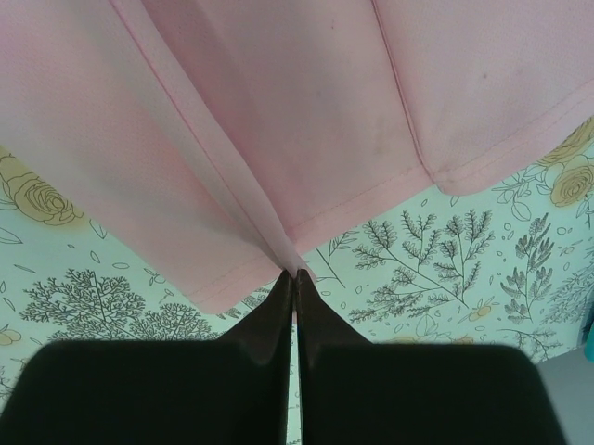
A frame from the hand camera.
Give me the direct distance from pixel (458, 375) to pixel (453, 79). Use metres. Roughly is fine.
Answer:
0.14 metres
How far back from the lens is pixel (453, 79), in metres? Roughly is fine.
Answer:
0.15 metres, roughly.
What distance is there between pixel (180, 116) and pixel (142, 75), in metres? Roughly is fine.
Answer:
About 0.02 metres.
